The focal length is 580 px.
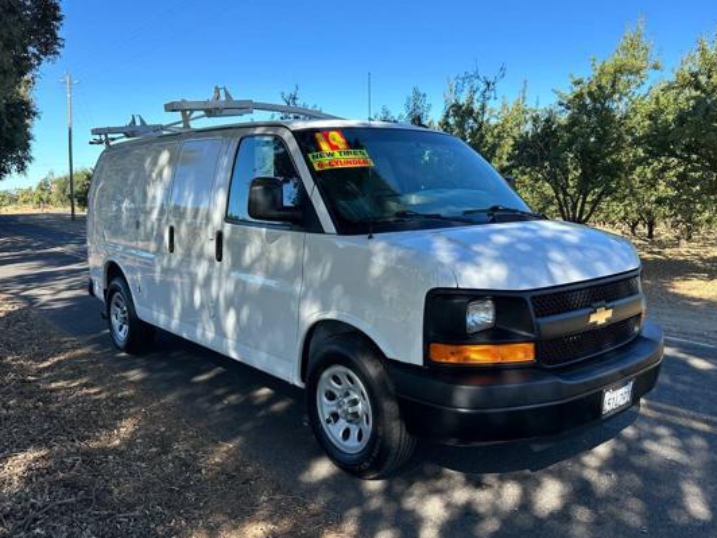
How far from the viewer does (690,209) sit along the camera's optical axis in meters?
15.0

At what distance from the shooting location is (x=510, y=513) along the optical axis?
3301mm

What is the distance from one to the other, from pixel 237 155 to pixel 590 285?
8.94ft

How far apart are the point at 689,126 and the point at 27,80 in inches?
821

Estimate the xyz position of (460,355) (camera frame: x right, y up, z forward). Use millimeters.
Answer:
(524, -444, 2992)

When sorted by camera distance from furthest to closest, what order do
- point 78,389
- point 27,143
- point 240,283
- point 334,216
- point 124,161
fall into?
point 27,143, point 124,161, point 78,389, point 240,283, point 334,216

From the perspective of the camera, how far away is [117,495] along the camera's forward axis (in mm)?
3357

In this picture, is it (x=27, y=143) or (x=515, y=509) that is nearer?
(x=515, y=509)

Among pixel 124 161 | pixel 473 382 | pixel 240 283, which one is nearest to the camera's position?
pixel 473 382

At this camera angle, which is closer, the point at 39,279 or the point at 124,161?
the point at 124,161

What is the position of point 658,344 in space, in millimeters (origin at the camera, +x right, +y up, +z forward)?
(1940, -489, 3764)

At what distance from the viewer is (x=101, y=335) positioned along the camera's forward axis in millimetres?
7513

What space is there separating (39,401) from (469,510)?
3.67m

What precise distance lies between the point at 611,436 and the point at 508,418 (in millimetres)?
1719

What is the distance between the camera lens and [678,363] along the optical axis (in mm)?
6316

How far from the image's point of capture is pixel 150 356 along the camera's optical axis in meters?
6.42

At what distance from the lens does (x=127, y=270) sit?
20.4 ft

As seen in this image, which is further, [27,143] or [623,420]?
[27,143]

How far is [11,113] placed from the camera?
2726cm

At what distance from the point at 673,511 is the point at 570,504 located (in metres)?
0.56

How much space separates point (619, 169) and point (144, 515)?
16542 millimetres

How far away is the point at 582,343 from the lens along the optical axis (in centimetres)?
332

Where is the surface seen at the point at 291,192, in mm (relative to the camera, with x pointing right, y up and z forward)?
(-448, 515, 3908)
